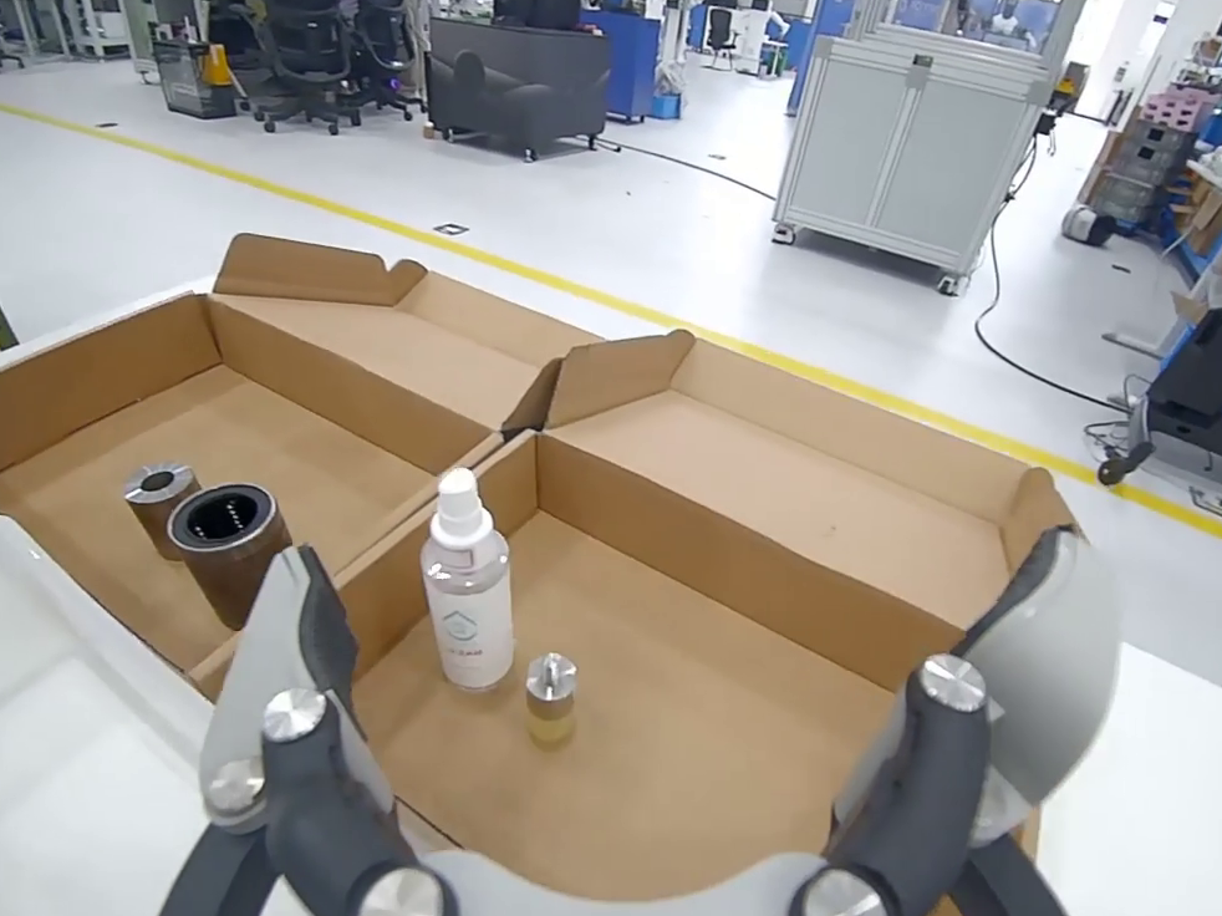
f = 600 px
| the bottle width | 3.9 cm |
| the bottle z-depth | 27.9 cm |
